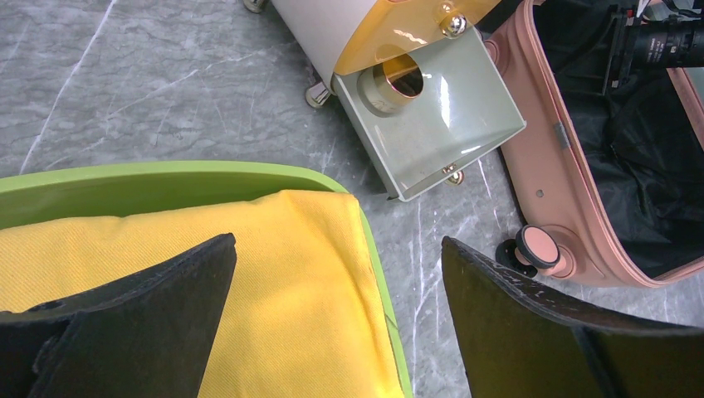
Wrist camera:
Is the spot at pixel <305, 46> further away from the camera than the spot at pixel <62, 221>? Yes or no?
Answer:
Yes.
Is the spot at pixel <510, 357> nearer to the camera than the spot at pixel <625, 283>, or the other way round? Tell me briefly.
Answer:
The spot at pixel <510, 357>, by the look of it.
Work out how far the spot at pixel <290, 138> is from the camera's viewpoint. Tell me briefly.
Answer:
14.5in.
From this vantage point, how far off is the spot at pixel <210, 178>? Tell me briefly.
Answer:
Somewhere near 9.7in.
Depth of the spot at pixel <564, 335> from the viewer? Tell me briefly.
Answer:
About 2.5in from the camera.
